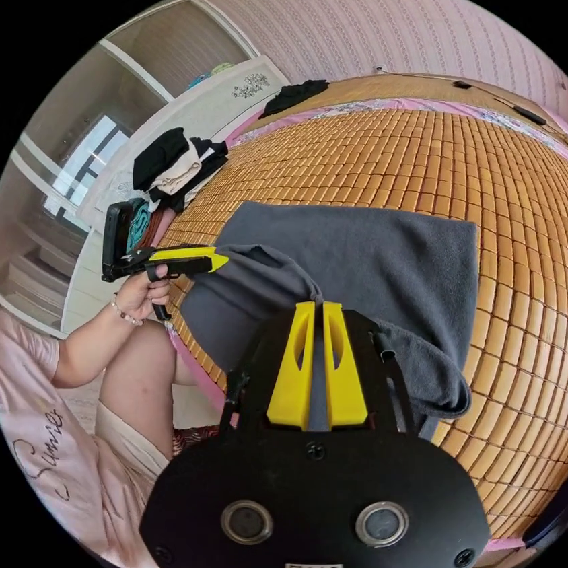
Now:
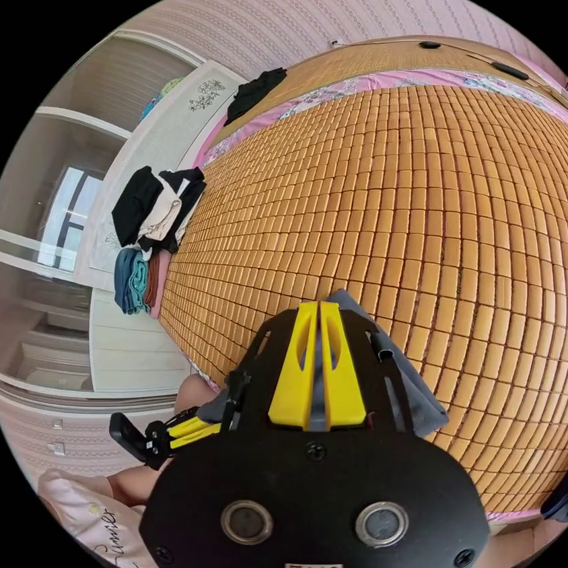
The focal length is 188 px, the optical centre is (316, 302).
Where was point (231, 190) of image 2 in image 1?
[249, 166]
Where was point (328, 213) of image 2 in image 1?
[331, 188]
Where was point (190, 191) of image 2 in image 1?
[212, 161]
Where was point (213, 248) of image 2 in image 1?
[217, 210]
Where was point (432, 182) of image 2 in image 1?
[429, 175]
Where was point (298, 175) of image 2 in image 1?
[313, 159]
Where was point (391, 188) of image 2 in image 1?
[391, 175]
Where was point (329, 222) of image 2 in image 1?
[329, 195]
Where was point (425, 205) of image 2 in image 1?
[419, 190]
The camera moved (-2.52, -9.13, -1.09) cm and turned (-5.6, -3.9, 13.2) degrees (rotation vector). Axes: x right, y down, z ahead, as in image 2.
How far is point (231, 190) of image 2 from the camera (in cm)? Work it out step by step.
Match in image 1: (249, 166)
Lens distortion: too large to triangulate
Depth by eye ≈ 49.4 cm
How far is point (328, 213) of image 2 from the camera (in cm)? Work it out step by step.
Match in image 1: (331, 188)
Lens distortion: too large to triangulate
Depth by eye ≈ 29.6 cm
